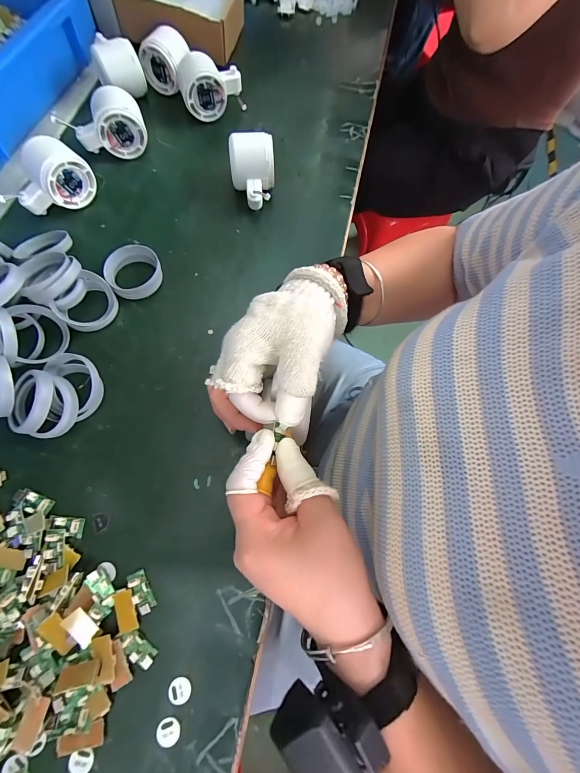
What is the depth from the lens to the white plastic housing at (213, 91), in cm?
45.2
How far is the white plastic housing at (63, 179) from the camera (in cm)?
37.6
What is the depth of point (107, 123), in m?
0.386
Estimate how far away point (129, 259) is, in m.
0.349
